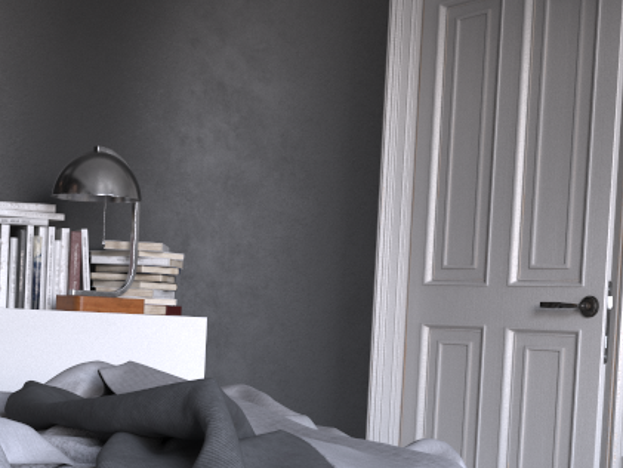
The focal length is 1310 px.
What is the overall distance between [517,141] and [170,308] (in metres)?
1.50

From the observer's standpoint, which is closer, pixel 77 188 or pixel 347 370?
pixel 77 188

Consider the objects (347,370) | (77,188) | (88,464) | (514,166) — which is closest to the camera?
(88,464)

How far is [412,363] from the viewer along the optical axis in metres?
5.64

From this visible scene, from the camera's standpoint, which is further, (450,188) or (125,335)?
(450,188)

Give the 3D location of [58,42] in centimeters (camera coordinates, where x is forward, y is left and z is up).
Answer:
(519, 100, 75)

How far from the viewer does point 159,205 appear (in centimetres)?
532

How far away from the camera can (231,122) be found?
5444 millimetres

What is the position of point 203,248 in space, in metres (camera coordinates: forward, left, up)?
(5.38, 0.44, -0.06)

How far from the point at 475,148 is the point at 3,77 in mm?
1912

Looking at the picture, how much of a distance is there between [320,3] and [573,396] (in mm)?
1934

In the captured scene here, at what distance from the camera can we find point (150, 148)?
5.31 m

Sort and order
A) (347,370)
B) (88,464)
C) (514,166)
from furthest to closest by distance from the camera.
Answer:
(347,370) → (514,166) → (88,464)

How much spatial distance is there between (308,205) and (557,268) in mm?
1087

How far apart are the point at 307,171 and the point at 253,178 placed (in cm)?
24

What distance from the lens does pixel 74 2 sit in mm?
5223

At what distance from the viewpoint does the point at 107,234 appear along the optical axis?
523 centimetres

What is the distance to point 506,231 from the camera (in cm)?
526

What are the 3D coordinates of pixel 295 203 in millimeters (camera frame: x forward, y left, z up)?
(5533, 70, 124)

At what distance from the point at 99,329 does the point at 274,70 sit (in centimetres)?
152

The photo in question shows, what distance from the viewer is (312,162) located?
5570 mm

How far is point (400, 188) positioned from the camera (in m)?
5.71

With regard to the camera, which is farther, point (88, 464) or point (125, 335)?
point (125, 335)
